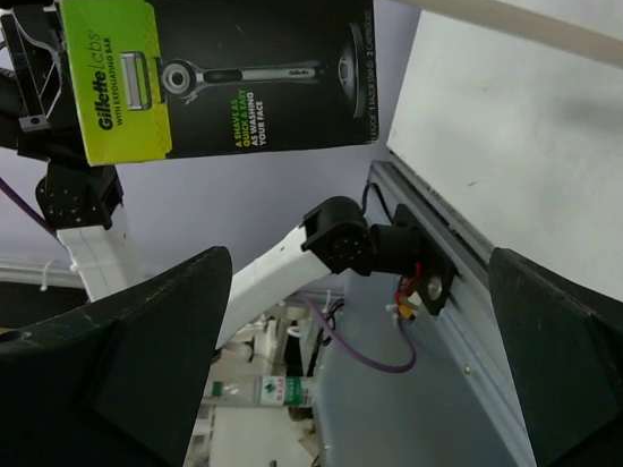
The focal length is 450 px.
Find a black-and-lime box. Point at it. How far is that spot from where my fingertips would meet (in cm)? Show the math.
Where the fingertips would meet: at (351, 249), depth ~ 14.9 cm
Black-and-lime box: at (179, 75), depth ~ 25.7 cm
Forward = object depth - fingertip depth = 25.7 - 14.9 = 10.8 cm
Right of the fingertips ~ -10.2 cm
Down from the fingertips ~ -8.7 cm
Total distance = sqrt(forward**2 + right**2 + down**2) = sqrt(10.8**2 + (-10.2)**2 + (-8.7)**2) = 17.2 cm
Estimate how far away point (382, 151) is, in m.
0.841
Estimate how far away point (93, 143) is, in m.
0.258
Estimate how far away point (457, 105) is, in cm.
54.5
